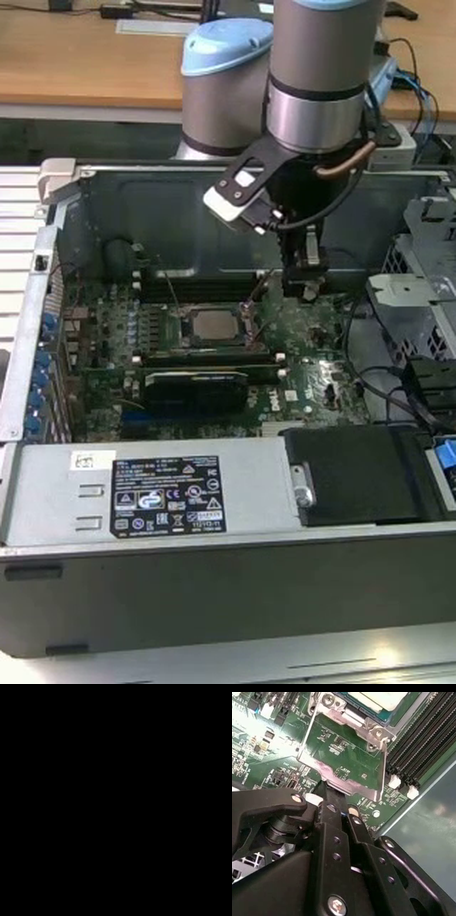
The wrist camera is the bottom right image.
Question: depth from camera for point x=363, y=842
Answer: About 105 millimeters

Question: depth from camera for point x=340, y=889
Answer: About 69 millimeters

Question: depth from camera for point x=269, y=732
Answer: About 179 millimeters

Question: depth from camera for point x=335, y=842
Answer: About 93 millimeters

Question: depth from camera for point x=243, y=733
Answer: About 178 millimeters

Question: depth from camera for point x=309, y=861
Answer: About 82 millimeters

